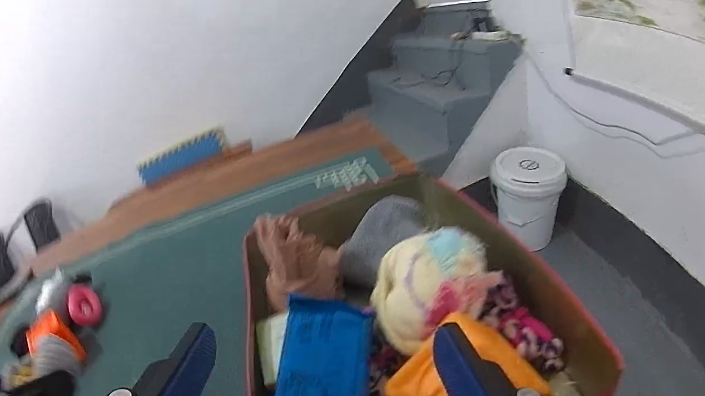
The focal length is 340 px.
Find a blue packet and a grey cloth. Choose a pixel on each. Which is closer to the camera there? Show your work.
Blue packet: pixel (319, 391), depth ≈ 14.2 cm
Grey cloth: pixel (381, 230), depth ≈ 24.4 cm
Depths: 14.2 < 24.4
Answer: blue packet
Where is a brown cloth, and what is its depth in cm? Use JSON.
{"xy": [297, 263], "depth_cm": 21.6}
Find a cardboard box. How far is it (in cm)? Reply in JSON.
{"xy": [603, 352], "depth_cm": 11.8}
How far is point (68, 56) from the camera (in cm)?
139.9
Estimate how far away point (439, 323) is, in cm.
15.5
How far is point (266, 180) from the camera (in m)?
0.525
